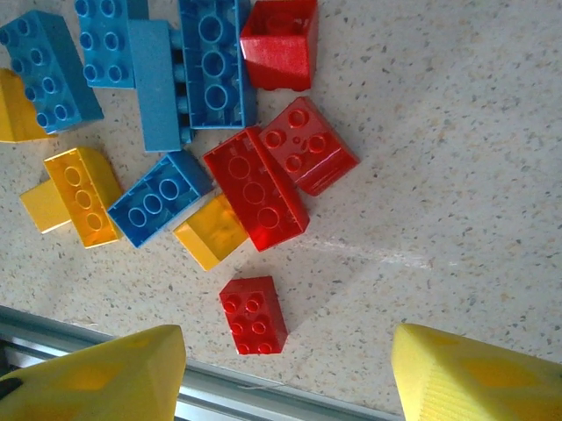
- For the small red plastic brick seen at x=250, y=303, what's the left/right correction for the gripper?
- Left: 2.2 cm
- How far does the TCP still need to travel forward to reach the level of the small red plastic brick seen at x=250, y=303?
- Approx. 10.1 cm
